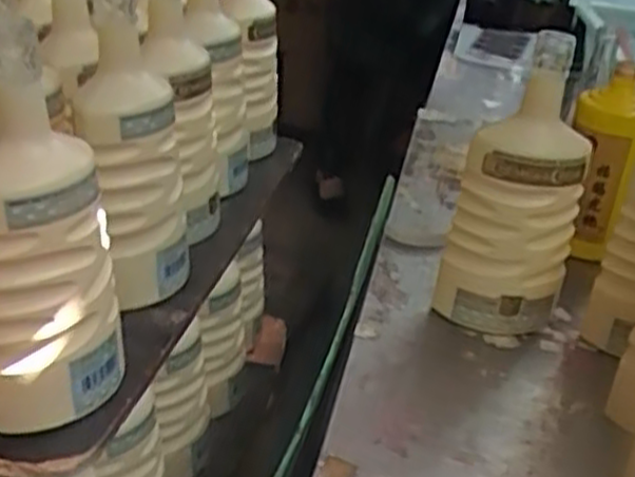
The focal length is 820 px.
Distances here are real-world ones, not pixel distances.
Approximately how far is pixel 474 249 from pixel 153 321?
26.1 cm

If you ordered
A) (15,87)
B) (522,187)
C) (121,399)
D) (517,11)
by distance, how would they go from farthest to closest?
(517,11) > (522,187) > (121,399) > (15,87)

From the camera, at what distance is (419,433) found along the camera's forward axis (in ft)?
1.903

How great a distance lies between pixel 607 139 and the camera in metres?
0.718

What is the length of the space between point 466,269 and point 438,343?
6.8 cm

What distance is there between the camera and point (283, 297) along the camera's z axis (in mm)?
1652

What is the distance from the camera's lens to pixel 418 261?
2.563ft

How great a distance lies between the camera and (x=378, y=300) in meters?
0.706

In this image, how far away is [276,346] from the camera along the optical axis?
3.486 feet

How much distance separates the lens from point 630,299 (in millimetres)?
659

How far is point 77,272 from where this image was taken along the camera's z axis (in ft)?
1.617

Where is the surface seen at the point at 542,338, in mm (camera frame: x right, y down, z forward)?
(195, 86, 702)

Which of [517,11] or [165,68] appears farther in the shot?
[517,11]

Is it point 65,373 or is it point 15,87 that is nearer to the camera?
point 15,87

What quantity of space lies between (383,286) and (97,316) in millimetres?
292

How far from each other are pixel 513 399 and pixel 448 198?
0.322 metres

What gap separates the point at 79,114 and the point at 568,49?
0.336 m

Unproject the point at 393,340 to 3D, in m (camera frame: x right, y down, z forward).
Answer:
(0.063, 0.084, 0.674)

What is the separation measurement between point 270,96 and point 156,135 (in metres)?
0.279

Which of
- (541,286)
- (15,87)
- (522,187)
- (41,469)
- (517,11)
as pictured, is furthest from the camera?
(517,11)

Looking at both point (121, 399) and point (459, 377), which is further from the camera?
point (459, 377)

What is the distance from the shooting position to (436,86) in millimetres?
1187

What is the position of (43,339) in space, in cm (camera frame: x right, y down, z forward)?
(-16.6, 6.1, 49.7)
